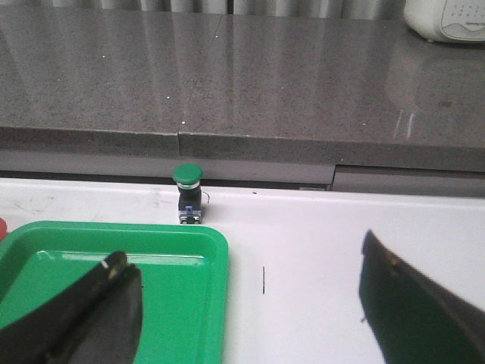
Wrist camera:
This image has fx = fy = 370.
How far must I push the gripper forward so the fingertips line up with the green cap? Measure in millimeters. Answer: ~348mm.
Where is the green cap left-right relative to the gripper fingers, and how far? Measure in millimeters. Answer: Left: 73mm.
